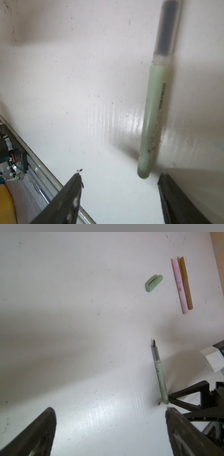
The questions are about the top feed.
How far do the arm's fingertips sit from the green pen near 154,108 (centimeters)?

Around 5.7 centimeters to the green pen near 154,108.

